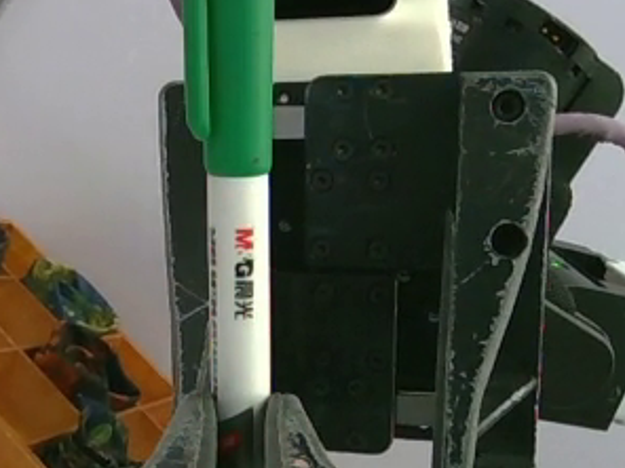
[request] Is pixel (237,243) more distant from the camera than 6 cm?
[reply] Yes.
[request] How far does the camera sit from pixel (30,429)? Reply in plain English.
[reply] The depth is 59.1 cm.
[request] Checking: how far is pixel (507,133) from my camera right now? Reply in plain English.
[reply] 19.4 cm, roughly.
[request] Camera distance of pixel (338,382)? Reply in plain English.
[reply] Somewhere near 22.0 cm.
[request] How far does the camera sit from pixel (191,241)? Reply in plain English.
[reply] It's about 19.3 cm away.
